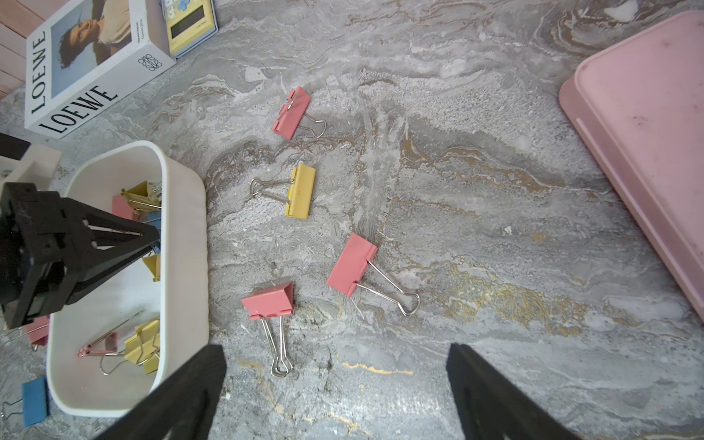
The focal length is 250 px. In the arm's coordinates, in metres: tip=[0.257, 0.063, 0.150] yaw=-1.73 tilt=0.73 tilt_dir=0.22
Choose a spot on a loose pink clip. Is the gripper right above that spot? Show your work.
Loose pink clip: pixel (352, 265)
Where the gripper would land: (387, 307)
Error right in the image ≈ -0.030 m
Error up in the image ≈ 0.035 m
Image right, in the arm's axes = (cos(yaw), sin(yaw)) = (cos(-1.73), sin(-1.73)) = (-0.159, -0.987)
Image up, in the arm's axes = (-sin(yaw), cos(yaw)) = (0.987, -0.159)
Move = error right × image right + error up × image up = -0.030 × (-0.159, -0.987) + 0.035 × (0.987, -0.159) = (0.039, 0.024) m
Target = tip + move = (0.257, 0.063) + (0.039, 0.024) = (0.296, 0.087) m
Distance to move = √(0.039² + 0.024²) = 0.046 m
Lined up (within 0.02 m)? 0.046 ≥ 0.02, so no
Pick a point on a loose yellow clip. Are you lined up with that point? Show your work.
Loose yellow clip: pixel (301, 191)
Where the gripper would land: (387, 307)
Error right in the image ≈ -0.083 m
Error up in the image ≈ 0.105 m
Image right, in the arm's axes = (cos(yaw), sin(yaw)) = (cos(-1.73), sin(-1.73)) = (-0.159, -0.987)
Image up, in the arm's axes = (-sin(yaw), cos(yaw)) = (0.987, -0.159)
Move = error right × image right + error up × image up = -0.083 × (-0.159, -0.987) + 0.105 × (0.987, -0.159) = (0.117, 0.065) m
Target = tip + move = (0.257, 0.063) + (0.117, 0.065) = (0.374, 0.128) m
Distance to move = √(0.117² + 0.065²) = 0.134 m
Lined up (within 0.02 m)? 0.134 ≥ 0.02, so no
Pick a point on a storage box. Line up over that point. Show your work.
Storage box: pixel (186, 248)
Where the gripper would land: (387, 307)
Error right in the image ≈ -0.201 m
Error up in the image ≈ 0.051 m
Image right, in the arm's axes = (cos(yaw), sin(yaw)) = (cos(-1.73), sin(-1.73)) = (-0.159, -0.987)
Image up, in the arm's axes = (-sin(yaw), cos(yaw)) = (0.987, -0.159)
Move = error right × image right + error up × image up = -0.201 × (-0.159, -0.987) + 0.051 × (0.987, -0.159) = (0.082, 0.190) m
Target = tip + move = (0.257, 0.063) + (0.082, 0.190) = (0.339, 0.253) m
Distance to move = √(0.082² + 0.190²) = 0.207 m
Lined up already (within 0.02 m)? 0.207 ≥ 0.02, so no
